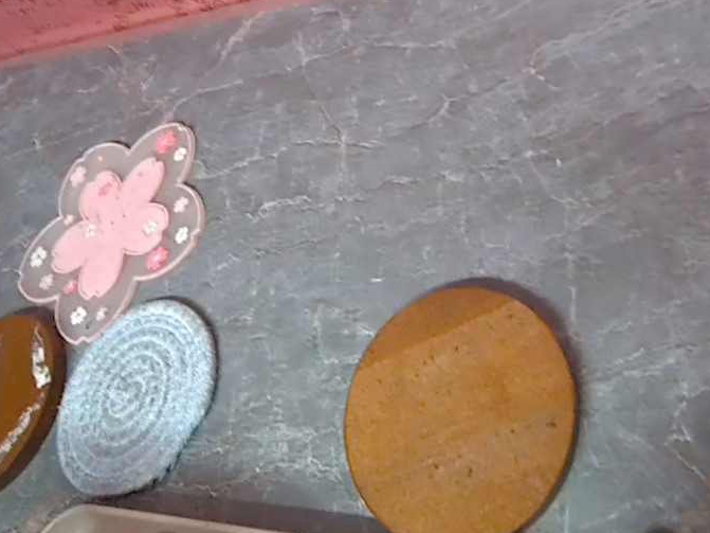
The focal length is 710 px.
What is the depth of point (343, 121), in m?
0.454
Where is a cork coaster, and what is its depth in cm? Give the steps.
Pixel: (462, 376)
Opposite edges: (347, 407), (574, 429)
Apparent span = sqrt((574 - 347)^2 + (429 - 407)^2) = 228 px
Actual span ≈ 10.7 cm
Distance = focal length * actual span / apparent span = 710 * 10.7 / 228 = 33.3 cm
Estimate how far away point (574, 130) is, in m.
0.379
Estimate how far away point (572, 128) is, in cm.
38.0
